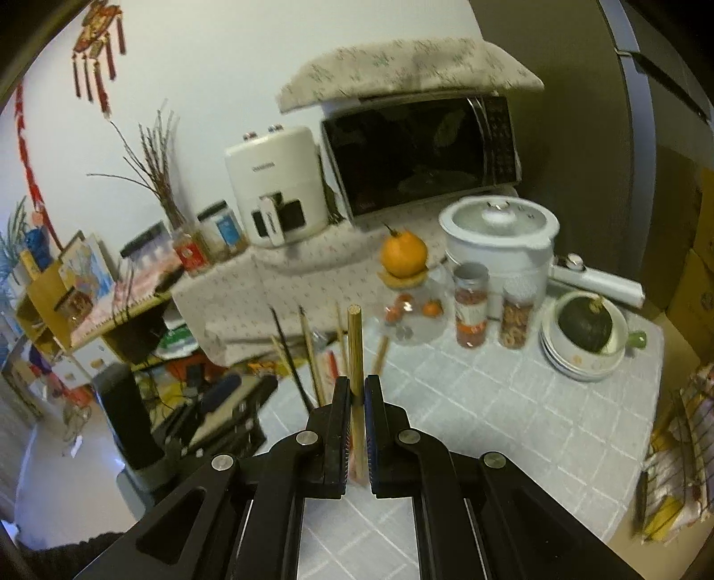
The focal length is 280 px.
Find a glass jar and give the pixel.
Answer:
(410, 312)

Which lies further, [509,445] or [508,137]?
[508,137]

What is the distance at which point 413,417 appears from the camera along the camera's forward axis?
39.7 centimetres

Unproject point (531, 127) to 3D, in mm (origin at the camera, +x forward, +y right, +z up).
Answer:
(554, 516, 555)

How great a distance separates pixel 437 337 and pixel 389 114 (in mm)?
467

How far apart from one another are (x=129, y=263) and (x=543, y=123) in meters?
1.479

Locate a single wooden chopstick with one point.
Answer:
(355, 339)

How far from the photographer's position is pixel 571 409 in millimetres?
310

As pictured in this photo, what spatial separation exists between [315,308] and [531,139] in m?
0.840

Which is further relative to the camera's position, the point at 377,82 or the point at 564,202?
the point at 564,202

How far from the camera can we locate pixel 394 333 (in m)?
0.542

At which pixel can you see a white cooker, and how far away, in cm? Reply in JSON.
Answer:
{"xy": [500, 236], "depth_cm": 40.1}

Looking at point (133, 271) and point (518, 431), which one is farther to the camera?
point (133, 271)

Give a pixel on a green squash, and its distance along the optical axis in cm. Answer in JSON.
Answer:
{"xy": [584, 325], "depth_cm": 30.6}

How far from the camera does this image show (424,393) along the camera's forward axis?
0.425m

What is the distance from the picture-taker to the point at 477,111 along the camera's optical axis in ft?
1.476

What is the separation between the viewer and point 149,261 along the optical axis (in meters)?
0.872

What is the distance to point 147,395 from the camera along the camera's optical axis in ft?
2.981

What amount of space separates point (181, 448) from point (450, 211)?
57.0cm

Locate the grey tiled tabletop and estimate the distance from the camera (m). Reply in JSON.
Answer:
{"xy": [468, 401], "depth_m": 0.390}

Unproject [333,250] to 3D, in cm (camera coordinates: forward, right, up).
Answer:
(67.3, -6.2, 15.9)

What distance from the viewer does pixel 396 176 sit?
0.544 meters
